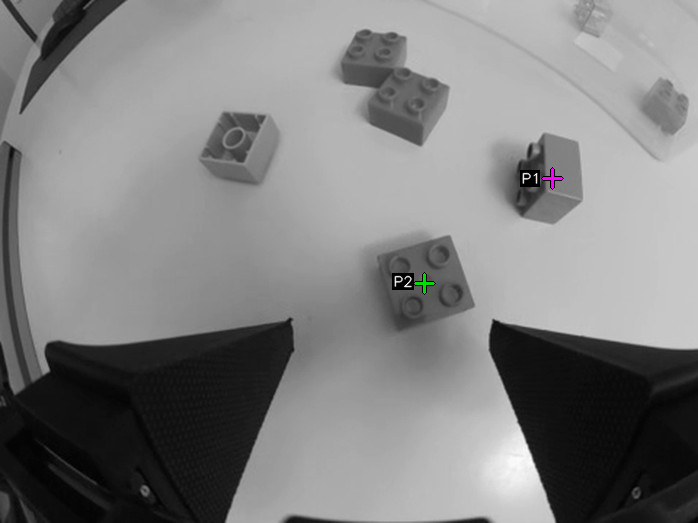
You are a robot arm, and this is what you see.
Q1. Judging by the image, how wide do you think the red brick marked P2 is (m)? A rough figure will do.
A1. About 0.03 m

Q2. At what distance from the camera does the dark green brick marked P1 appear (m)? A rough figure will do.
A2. About 0.13 m

